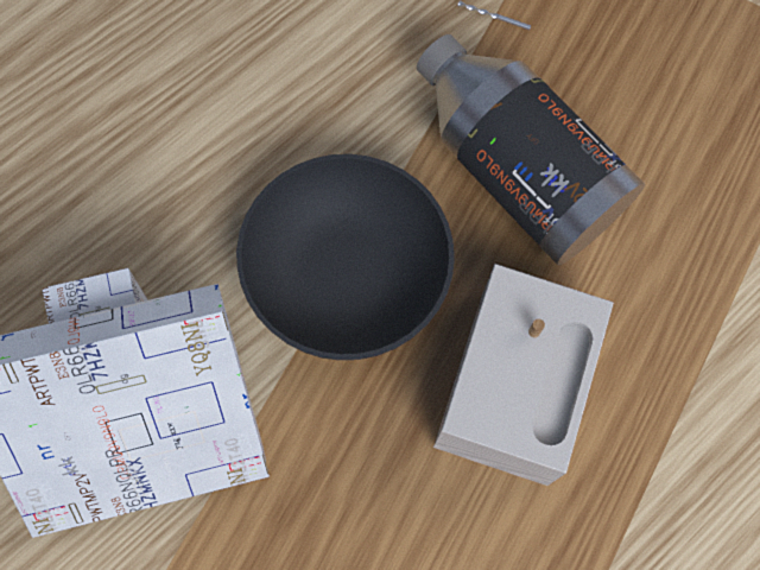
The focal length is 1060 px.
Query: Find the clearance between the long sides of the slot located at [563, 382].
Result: around 1.9 cm
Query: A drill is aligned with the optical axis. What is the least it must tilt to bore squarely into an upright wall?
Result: around 72°
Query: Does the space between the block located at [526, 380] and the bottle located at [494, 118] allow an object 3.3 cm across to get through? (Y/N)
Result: N
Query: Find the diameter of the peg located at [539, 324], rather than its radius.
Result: around 0.7 cm
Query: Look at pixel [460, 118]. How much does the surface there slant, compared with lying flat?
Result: around 51°
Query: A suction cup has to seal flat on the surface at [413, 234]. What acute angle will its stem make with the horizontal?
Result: around 48°
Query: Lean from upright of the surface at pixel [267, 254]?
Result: around 47°
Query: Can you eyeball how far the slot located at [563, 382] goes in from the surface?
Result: around 0.9 cm
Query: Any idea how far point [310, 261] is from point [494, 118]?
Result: around 13.9 cm
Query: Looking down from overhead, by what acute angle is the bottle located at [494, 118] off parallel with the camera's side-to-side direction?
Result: around 49°
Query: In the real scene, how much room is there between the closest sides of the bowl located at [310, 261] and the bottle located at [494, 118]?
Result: around 3.0 cm
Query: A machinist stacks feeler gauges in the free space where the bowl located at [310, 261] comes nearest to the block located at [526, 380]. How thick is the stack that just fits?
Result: around 2.0 cm
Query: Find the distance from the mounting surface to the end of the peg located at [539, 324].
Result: around 1.5 cm
